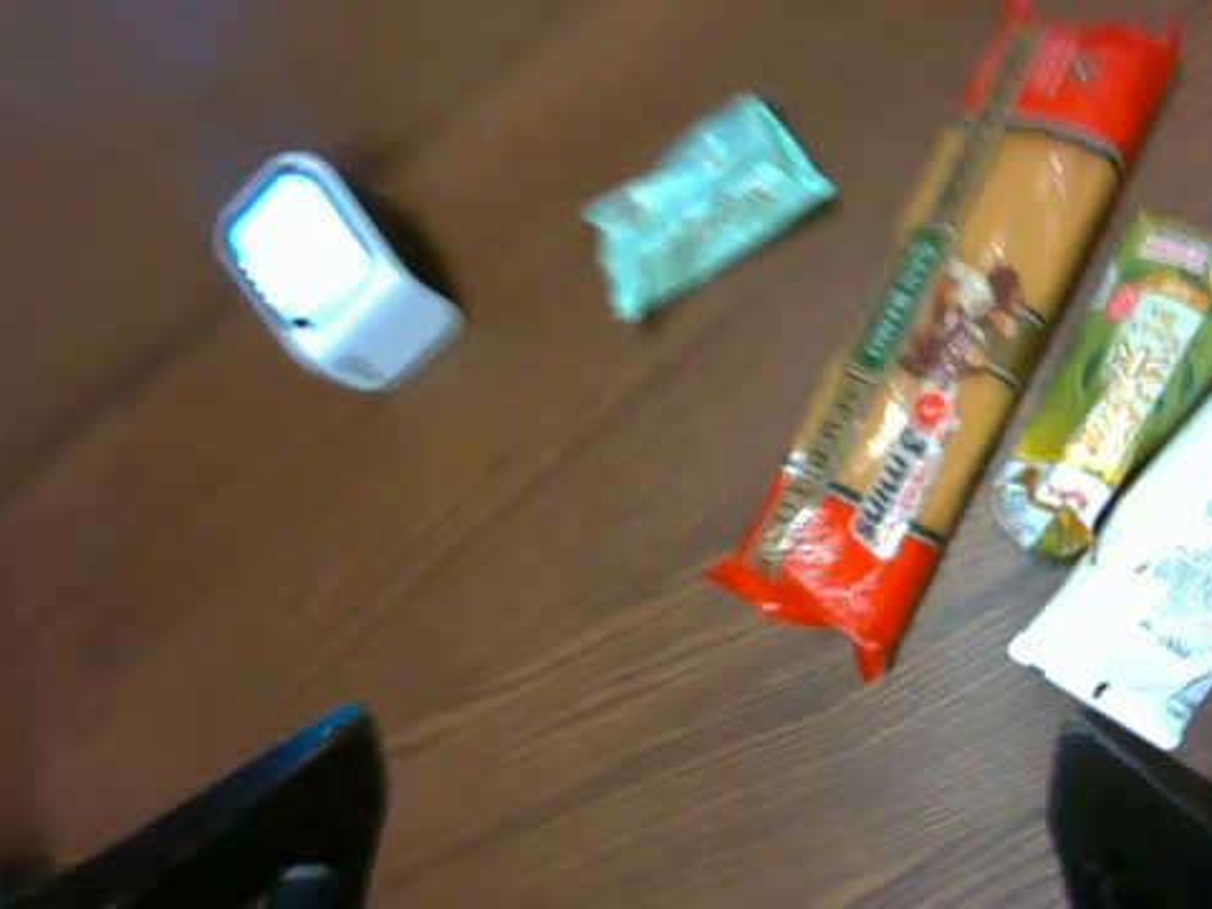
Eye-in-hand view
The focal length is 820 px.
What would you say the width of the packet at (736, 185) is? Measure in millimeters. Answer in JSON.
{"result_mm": 72}

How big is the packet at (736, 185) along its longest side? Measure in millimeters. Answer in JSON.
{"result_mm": 128}

